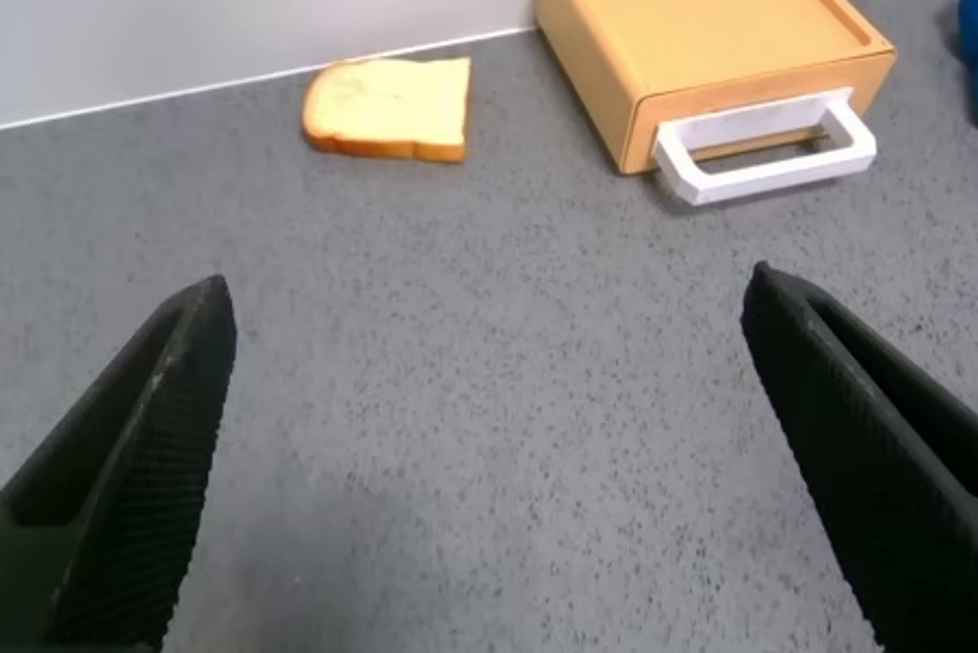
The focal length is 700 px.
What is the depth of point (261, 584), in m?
0.379
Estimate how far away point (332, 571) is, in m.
0.382
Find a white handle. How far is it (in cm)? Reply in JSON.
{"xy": [773, 118], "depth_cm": 50.5}
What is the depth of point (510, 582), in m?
0.374
